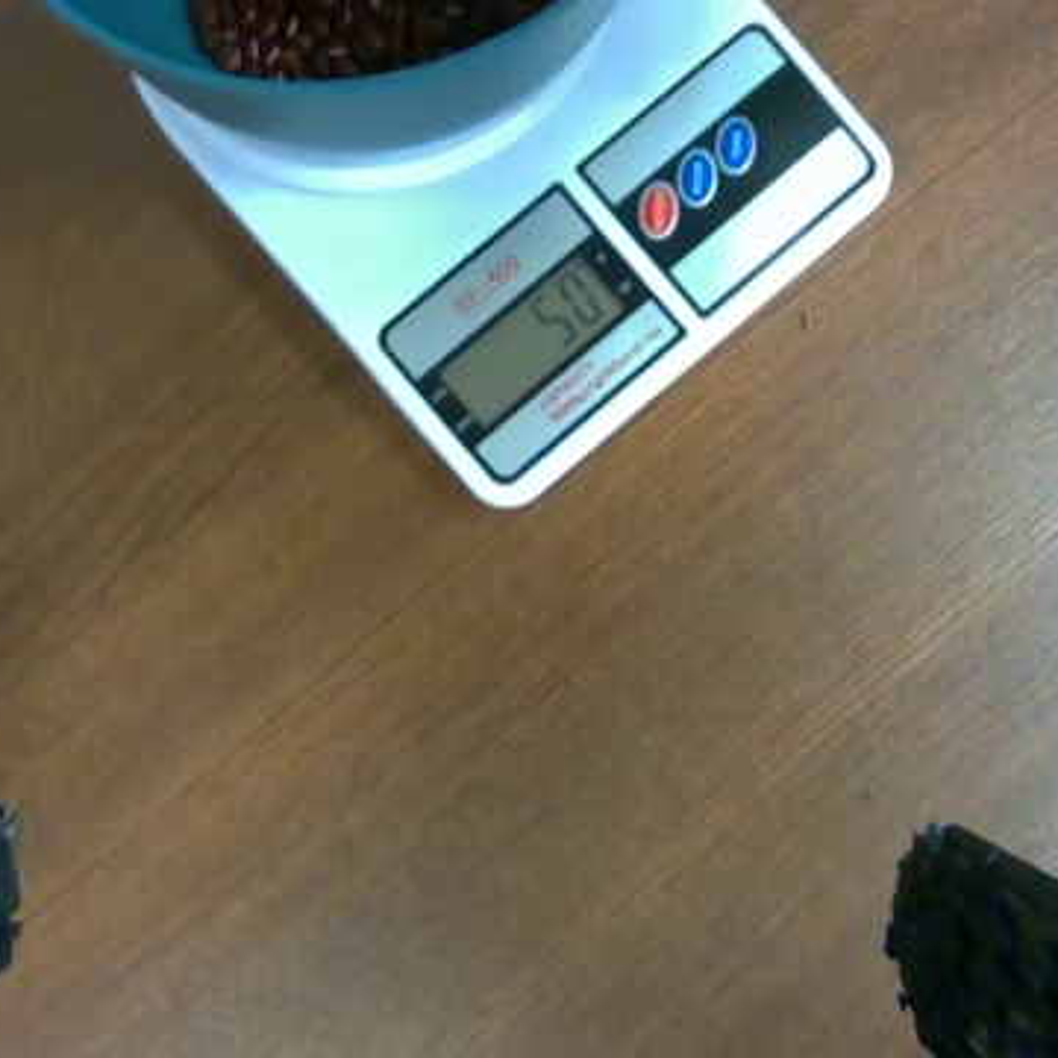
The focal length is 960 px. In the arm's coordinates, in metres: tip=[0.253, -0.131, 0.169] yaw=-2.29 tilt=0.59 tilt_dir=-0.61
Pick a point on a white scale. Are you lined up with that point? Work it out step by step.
White scale: pixel (533, 260)
Going straight down, the gripper lands at: (513, 733)
Error right in the image ≈ 0.005 m
Error up in the image ≈ 0.131 m
Image right, in the arm's axes = (cos(yaw), sin(yaw)) = (cos(-2.29), sin(-2.29)) = (-0.659, -0.752)
Image up, in the arm's axes = (-sin(yaw), cos(yaw)) = (0.752, -0.659)
Move = error right · image right + error up · image up = 0.005 · (-0.659, -0.752) + 0.131 · (0.752, -0.659) = (0.095, -0.090) m
Goal = tip + move = (0.253, -0.131) + (0.095, -0.090) = (0.348, -0.221) m
Distance to move = √(0.095² + (-0.090)²) = 0.131 m
Lined up (within 0.02 m)? 0.131 ≥ 0.02, so no
